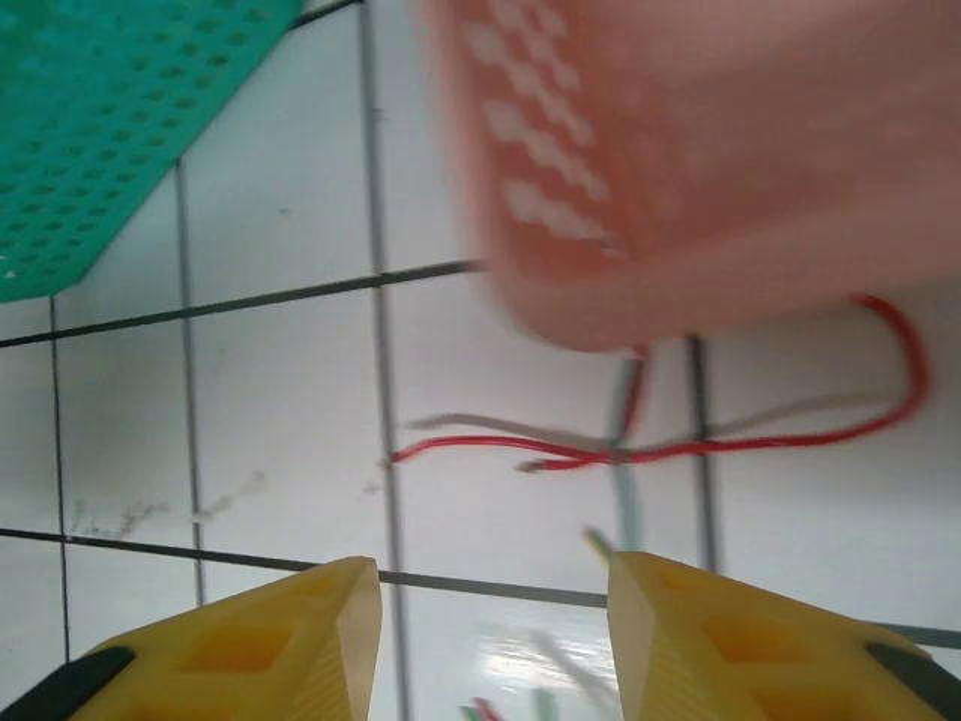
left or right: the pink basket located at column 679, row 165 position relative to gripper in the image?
Right.
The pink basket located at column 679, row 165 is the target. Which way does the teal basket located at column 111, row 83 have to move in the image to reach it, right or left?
Right.
